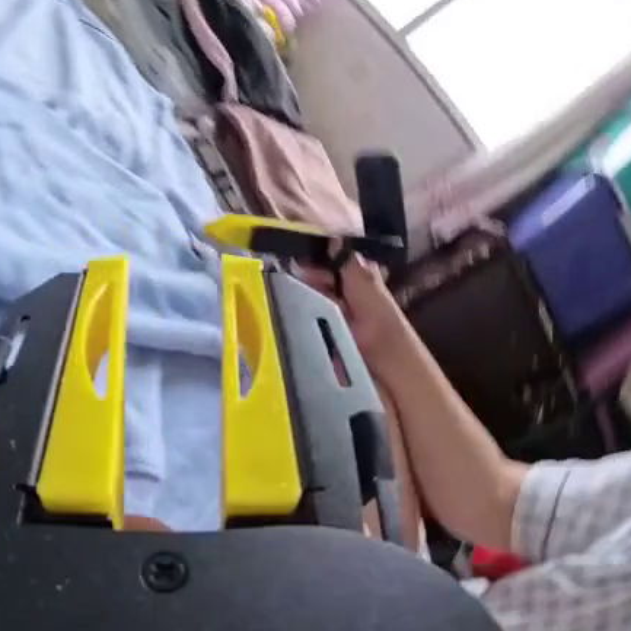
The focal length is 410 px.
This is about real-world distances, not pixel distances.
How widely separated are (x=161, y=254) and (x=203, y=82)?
1.418 ft

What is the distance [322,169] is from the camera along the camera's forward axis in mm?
763

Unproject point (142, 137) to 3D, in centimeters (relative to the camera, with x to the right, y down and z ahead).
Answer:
(-16.6, -17.7, 35.5)

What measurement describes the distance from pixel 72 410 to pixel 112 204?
0.242 meters

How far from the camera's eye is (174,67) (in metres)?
0.540

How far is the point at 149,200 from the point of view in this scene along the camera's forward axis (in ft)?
0.992

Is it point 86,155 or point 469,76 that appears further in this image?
point 469,76

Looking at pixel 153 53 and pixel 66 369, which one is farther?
pixel 153 53

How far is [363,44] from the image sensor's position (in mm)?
1658

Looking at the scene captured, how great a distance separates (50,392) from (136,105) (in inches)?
17.57

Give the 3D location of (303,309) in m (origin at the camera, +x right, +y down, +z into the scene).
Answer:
(-0.003, -0.001, 0.104)

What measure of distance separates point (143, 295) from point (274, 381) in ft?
0.644

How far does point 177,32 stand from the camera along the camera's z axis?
0.558 metres

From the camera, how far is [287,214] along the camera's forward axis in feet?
1.883

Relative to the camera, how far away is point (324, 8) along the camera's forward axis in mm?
1618

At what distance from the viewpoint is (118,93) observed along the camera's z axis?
375mm

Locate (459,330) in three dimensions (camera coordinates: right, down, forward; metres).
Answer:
(0.436, 0.051, 1.240)

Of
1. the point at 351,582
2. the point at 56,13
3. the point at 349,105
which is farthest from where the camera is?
the point at 349,105

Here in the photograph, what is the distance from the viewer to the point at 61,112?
26.7 cm

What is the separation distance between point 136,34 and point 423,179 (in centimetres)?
143.9

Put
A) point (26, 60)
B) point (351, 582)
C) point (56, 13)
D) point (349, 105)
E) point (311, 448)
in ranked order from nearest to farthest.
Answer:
point (351, 582) < point (311, 448) < point (26, 60) < point (56, 13) < point (349, 105)

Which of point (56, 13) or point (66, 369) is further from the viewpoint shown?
point (56, 13)

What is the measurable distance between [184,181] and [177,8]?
425 millimetres
